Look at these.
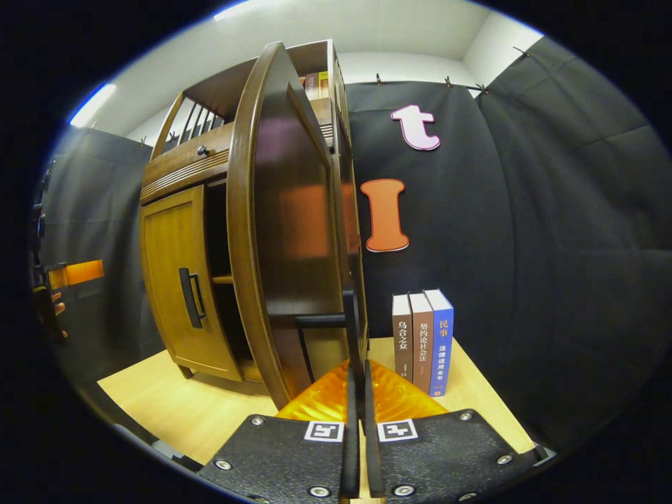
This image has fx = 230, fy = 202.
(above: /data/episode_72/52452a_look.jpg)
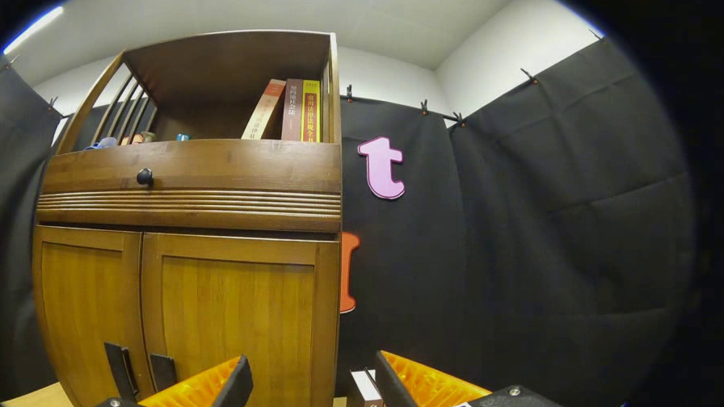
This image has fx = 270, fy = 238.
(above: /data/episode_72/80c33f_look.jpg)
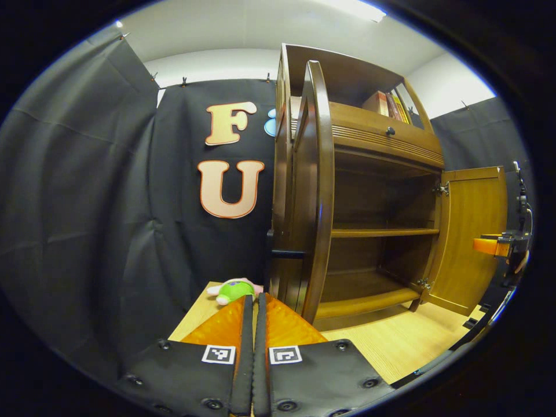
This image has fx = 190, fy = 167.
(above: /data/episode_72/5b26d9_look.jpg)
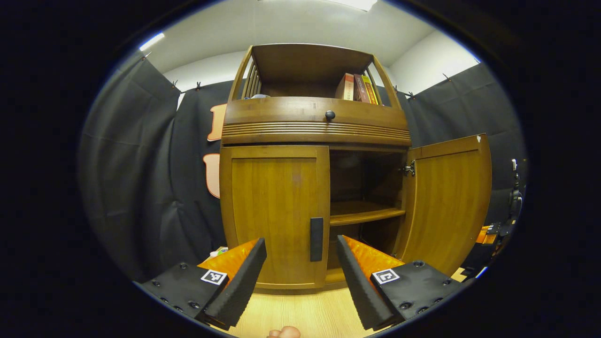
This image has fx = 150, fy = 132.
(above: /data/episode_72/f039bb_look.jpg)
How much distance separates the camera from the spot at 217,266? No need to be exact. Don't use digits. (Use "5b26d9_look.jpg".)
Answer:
ninety-two centimetres
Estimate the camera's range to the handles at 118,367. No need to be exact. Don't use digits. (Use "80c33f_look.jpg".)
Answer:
seventeen centimetres
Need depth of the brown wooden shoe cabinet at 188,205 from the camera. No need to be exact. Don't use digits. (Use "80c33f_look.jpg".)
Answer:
thirty centimetres
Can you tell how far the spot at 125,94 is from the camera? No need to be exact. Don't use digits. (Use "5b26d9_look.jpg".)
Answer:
forty-seven centimetres
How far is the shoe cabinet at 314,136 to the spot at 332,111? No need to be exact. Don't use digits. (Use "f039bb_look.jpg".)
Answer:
nine centimetres
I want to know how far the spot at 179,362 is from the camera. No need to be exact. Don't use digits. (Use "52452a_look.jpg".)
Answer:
fifty-two centimetres
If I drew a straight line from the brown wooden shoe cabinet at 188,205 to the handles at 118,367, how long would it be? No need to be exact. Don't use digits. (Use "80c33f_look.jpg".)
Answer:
thirty-two centimetres
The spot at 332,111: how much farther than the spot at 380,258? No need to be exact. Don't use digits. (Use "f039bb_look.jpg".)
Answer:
twenty-seven centimetres
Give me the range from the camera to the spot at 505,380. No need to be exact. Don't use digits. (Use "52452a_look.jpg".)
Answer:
seventy-one centimetres
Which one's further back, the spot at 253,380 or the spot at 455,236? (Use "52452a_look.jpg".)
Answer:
the spot at 455,236
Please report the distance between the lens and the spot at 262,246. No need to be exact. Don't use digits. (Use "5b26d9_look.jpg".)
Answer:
ninety-four centimetres
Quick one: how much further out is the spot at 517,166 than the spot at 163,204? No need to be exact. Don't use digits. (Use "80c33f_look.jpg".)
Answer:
sixty-two centimetres
